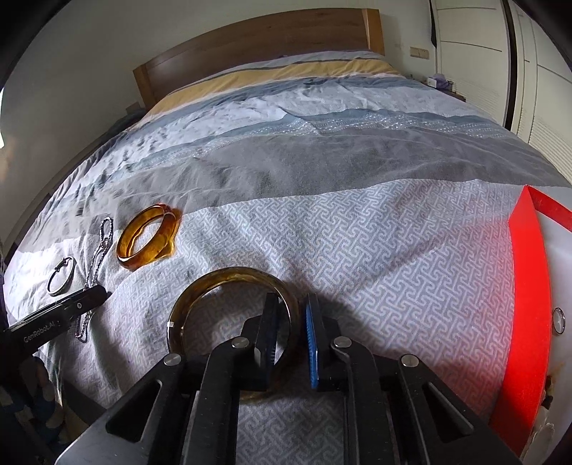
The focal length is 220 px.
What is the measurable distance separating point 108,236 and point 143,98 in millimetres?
1818

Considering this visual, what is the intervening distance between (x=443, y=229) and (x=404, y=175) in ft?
0.213

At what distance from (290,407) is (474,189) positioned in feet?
0.672

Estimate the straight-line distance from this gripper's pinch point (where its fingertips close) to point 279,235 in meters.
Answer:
0.045

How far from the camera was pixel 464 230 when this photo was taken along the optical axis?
0.377 feet

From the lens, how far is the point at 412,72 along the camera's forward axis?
109.1 cm

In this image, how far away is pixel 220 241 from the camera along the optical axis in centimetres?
15.1

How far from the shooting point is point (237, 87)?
85.9cm

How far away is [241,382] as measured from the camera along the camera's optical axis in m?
0.063

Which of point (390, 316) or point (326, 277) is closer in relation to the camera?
point (390, 316)

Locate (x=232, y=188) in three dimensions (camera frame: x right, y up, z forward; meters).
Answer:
(-0.054, 0.051, 0.196)

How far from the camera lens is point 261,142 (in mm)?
259

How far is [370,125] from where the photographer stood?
10.35 inches

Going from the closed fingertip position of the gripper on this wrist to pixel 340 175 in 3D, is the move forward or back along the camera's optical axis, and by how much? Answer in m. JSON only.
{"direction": "forward", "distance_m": 0.047}

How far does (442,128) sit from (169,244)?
15.62 inches

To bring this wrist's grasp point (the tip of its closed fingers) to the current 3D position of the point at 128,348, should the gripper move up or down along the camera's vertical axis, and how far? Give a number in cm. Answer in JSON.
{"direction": "down", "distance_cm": 3.3}

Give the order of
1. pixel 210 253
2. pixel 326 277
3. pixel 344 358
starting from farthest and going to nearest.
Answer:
pixel 210 253
pixel 326 277
pixel 344 358

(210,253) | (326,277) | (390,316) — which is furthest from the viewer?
(210,253)

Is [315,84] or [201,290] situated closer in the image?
[201,290]

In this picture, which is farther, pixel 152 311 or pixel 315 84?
pixel 315 84

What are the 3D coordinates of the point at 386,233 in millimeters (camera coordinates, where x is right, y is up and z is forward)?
(59, 7, 127)

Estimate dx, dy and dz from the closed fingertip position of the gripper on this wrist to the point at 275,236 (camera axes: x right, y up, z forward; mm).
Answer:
(-11, 41, 14)

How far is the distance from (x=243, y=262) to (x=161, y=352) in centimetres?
7.7

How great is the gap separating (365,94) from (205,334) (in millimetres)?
581

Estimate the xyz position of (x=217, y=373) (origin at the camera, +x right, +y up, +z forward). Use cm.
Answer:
(-2.4, -4.2, 6.0)

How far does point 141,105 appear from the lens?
127.2cm

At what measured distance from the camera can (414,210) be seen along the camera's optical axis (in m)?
0.134
